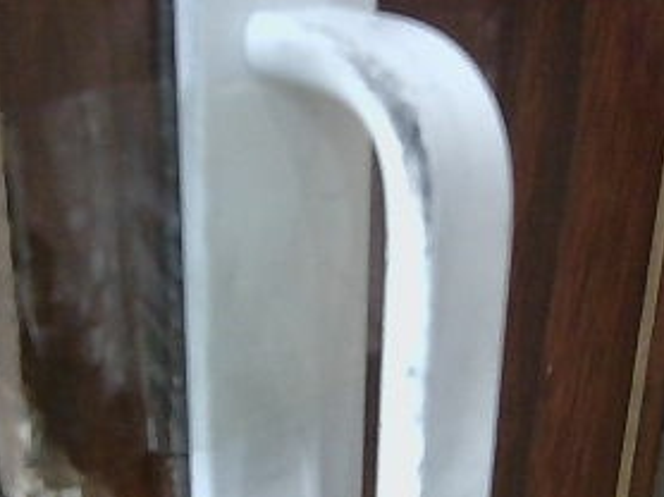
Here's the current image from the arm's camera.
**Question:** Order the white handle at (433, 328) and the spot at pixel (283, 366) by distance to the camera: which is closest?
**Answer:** That's the white handle at (433, 328).

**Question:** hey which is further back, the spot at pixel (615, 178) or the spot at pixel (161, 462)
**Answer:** the spot at pixel (615, 178)

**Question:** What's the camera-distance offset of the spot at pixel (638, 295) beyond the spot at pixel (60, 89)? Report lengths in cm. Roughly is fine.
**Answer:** The spot at pixel (638, 295) is 15cm farther back.

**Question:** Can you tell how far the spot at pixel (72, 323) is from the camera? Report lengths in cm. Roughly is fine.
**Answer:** The camera is 13cm from the spot at pixel (72, 323).

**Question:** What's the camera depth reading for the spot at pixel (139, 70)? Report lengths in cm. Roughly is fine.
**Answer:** Around 13cm.

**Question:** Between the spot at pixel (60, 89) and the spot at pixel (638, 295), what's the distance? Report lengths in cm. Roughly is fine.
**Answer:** approx 18cm

